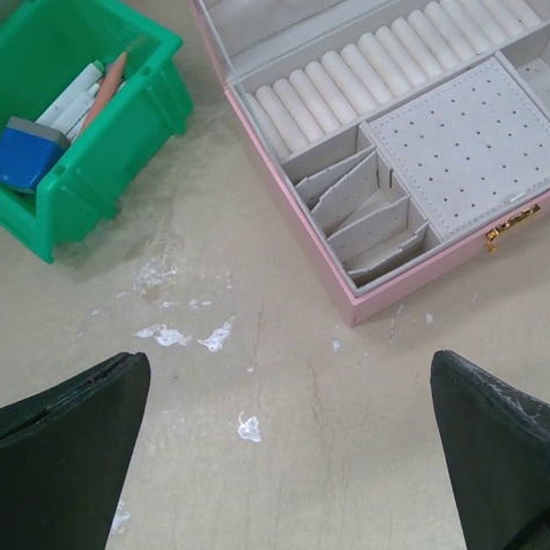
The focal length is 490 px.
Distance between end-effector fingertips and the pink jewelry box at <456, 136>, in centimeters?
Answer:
22.8 centimeters, roughly.
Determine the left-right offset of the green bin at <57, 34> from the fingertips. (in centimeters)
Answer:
19.1 centimeters left.
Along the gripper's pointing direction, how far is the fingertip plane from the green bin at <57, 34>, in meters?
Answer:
Still 0.315 meters.
